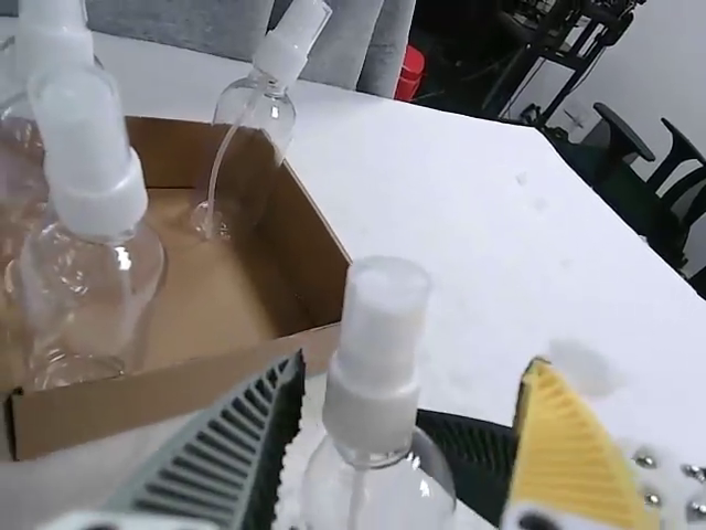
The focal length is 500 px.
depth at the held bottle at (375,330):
4 inches.
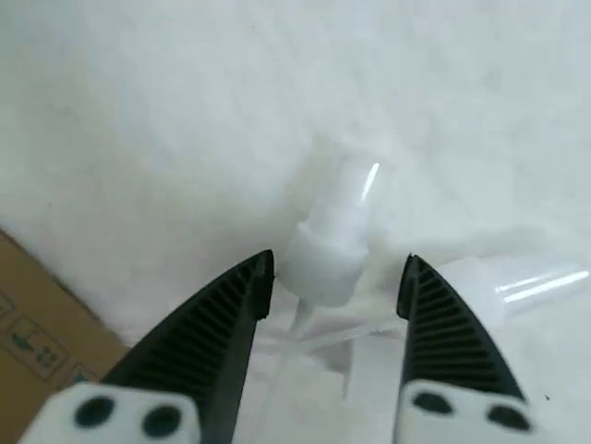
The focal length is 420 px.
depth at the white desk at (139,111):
5 inches.
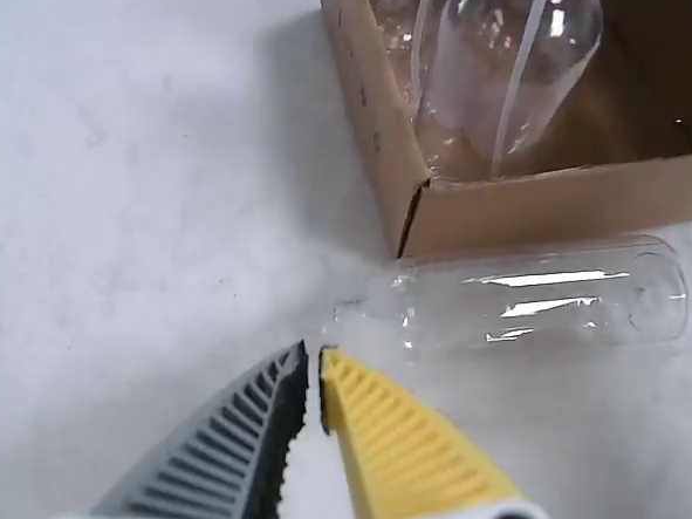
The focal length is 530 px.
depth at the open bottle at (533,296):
8 inches.
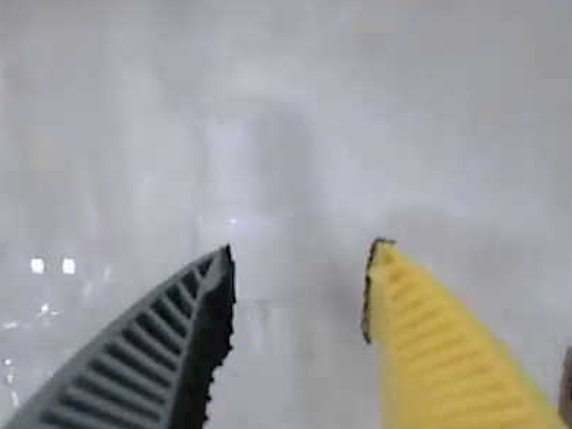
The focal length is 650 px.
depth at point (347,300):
6 inches.
